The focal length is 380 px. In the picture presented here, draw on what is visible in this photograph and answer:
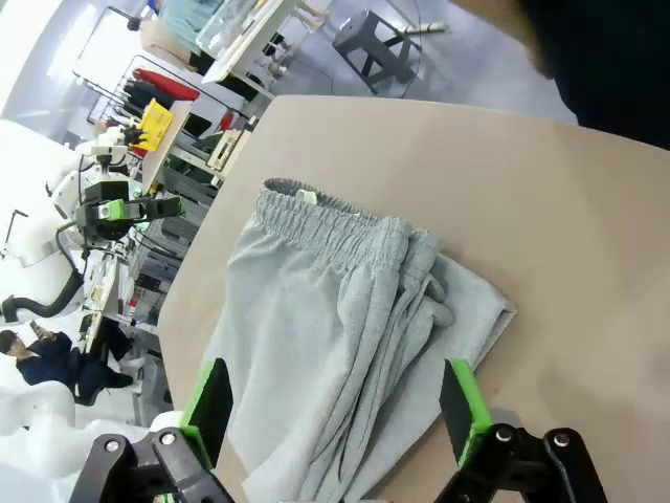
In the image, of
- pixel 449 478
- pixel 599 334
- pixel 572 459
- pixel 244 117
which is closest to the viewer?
pixel 572 459

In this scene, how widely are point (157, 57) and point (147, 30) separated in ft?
1.120

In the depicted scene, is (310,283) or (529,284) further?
(310,283)

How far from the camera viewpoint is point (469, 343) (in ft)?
0.783

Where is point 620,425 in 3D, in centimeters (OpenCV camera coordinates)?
(15.8, 9.1, 15.4)

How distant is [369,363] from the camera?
0.251 metres

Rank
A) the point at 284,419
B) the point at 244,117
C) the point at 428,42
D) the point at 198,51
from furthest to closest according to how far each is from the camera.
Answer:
the point at 244,117 → the point at 198,51 → the point at 428,42 → the point at 284,419

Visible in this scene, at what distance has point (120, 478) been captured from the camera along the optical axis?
0.075 metres

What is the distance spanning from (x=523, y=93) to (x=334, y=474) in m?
1.564

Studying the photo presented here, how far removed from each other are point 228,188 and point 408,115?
47.1 centimetres

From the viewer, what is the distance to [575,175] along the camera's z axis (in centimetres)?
22.8

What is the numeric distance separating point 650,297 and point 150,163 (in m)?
2.520

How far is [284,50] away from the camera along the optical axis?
392.5cm

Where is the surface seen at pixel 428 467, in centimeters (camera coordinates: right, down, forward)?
(6.5, 14.4, 23.4)

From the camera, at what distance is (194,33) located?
297.6 centimetres

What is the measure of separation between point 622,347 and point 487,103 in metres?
1.558

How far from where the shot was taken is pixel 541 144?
0.842 ft

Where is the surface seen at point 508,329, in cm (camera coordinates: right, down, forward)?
(11.5, 4.5, 23.2)

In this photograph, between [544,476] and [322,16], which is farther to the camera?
[322,16]

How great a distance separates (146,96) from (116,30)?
106.4 centimetres

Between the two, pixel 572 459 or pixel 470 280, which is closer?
pixel 572 459

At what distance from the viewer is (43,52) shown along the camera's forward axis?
290.9cm

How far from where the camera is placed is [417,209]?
33.7cm
